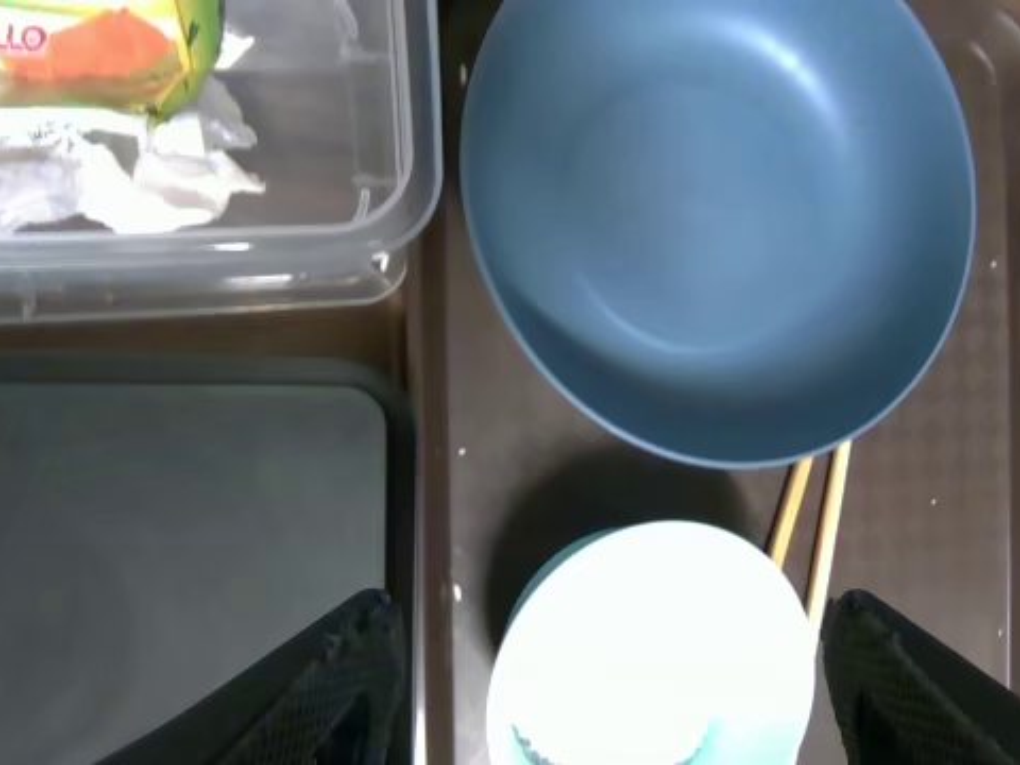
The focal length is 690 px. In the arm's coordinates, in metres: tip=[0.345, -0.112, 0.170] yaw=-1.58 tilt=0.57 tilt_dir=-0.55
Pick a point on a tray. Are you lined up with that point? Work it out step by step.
Tray: at (532, 481)
Where the gripper would land: (459, 482)
Offset right in the image: about 0.029 m
Offset up in the image: about 0.000 m
Image right, in the arm's axes = (cos(yaw), sin(yaw)) = (cos(-1.58), sin(-1.58)) = (-0.009, -1.000)
Image up, in the arm's axes = (-sin(yaw), cos(yaw)) = (1.000, -0.009)
Move = offset right * image right + offset up * image up = 0.029 * (-0.009, -1.000) + 0.000 * (1.000, -0.009) = (0.000, -0.029) m
Goal = tip + move = (0.345, -0.112) + (0.000, -0.029) = (0.345, -0.141) m
Length of the move = sqrt(0.000^2 + (-0.029)^2) = 0.029 m
Lined up (within 0.02 m)? 0.029 >= 0.02, so no
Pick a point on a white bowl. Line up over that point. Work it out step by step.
White bowl: at (655, 659)
Where the gripper would land: (459, 482)
Offset right in the image: about 0.079 m
Offset up in the image: about -0.072 m
Image right, in the arm's axes = (cos(yaw), sin(yaw)) = (cos(-1.58), sin(-1.58)) = (-0.009, -1.000)
Image up, in the arm's axes = (-sin(yaw), cos(yaw)) = (1.000, -0.009)
Move = offset right * image right + offset up * image up = 0.079 * (-0.009, -1.000) + (-0.072) * (1.000, -0.009) = (-0.073, -0.078) m
Goal = tip + move = (0.345, -0.112) + (-0.073, -0.078) = (0.272, -0.190) m
Length of the move = sqrt((-0.073)^2 + (-0.078)^2) = 0.107 m
Already lined up (within 0.02 m)? 0.107 >= 0.02, so no
